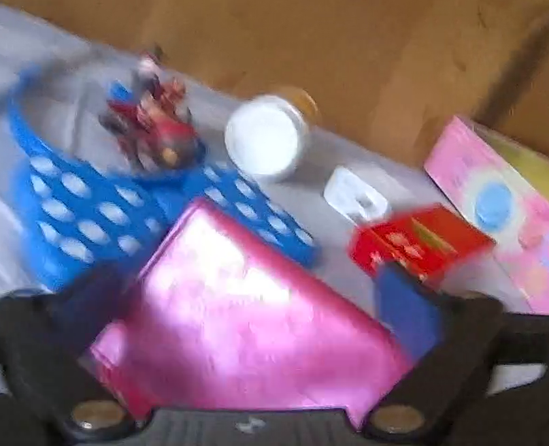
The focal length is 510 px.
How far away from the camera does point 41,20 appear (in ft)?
1.313

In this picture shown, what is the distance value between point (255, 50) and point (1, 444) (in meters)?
0.460

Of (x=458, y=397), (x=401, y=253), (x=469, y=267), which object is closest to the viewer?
(x=458, y=397)

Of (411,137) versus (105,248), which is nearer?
(105,248)

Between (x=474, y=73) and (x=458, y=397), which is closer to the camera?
(x=458, y=397)

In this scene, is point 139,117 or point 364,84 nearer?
point 139,117

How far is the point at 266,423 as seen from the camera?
0.211 ft

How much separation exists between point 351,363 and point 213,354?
38mm

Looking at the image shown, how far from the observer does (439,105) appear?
54.4 centimetres

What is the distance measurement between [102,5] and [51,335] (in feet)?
1.351

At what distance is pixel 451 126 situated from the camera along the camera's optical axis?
52.3 cm

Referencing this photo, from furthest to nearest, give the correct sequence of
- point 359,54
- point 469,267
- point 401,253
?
point 359,54
point 469,267
point 401,253

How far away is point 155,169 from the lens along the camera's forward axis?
26.6 cm

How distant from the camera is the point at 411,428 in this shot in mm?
64

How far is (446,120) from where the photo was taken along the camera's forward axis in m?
0.559

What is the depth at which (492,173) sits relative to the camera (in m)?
0.444

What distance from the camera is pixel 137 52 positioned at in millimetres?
448

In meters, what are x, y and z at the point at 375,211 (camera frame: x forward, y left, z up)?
(0.338, -0.068, 0.007)

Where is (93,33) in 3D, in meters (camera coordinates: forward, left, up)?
(0.428, 0.170, 0.175)

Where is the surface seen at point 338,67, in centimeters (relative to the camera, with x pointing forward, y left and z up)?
(49.5, -6.6, 15.6)

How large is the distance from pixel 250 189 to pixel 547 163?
1.603 ft

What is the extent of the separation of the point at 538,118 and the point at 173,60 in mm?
441

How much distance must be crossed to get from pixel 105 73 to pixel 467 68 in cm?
38.8
